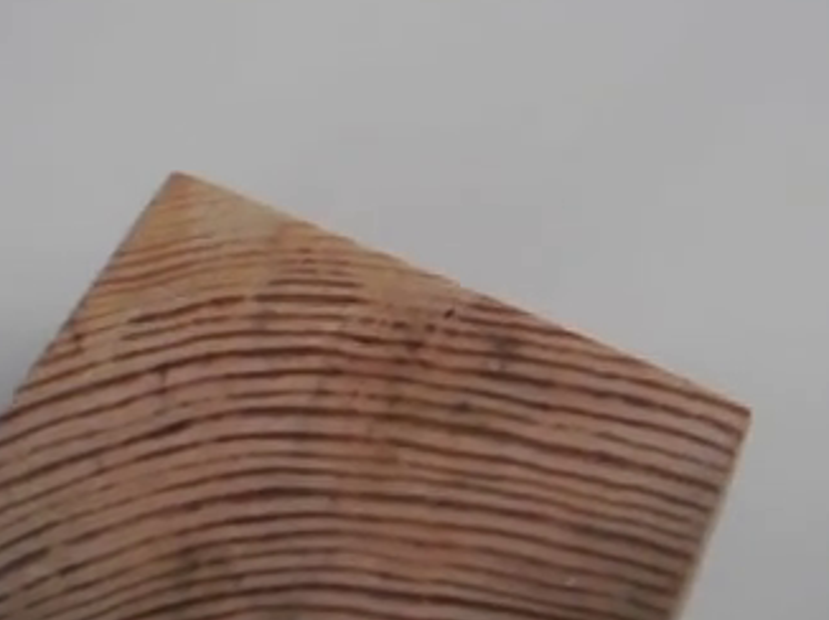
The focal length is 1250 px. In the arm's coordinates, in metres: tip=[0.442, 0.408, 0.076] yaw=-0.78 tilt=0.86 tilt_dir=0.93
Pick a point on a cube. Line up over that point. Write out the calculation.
Cube: at (316, 567)
Going straight down, the gripper lands at: (368, 613)
Gap right in the image ≈ -0.005 m
Gap up in the image ≈ 0.005 m
Image right, in the arm's axes = (cos(yaw), sin(yaw)) = (cos(-0.78), sin(-0.78)) = (0.711, -0.703)
Image up, in the arm's axes = (-sin(yaw), cos(yaw)) = (0.703, 0.711)
Move = gap right * image right + gap up * image up = -0.005 * (0.711, -0.703) + 0.005 * (0.703, 0.711) = (0.000, 0.007) m
New position = tip + move = (0.442, 0.408) + (0.000, 0.007) = (0.442, 0.415) m
Distance to move = sqrt(0.000^2 + 0.007^2) = 0.007 m
Lined up before moving (within 0.02 m)? 0.007 < 0.02, so yes
